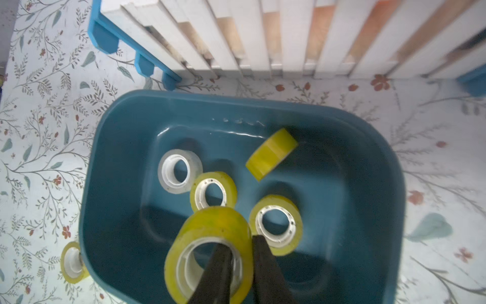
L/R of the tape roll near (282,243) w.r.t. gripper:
right
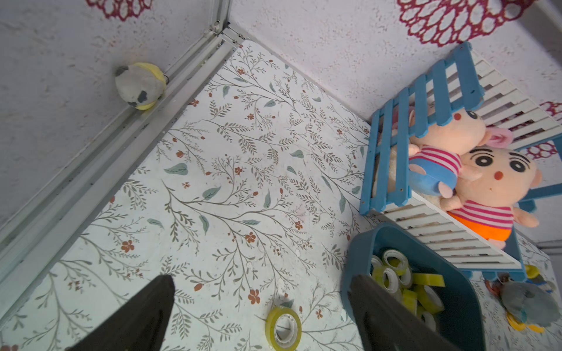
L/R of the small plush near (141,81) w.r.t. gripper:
left
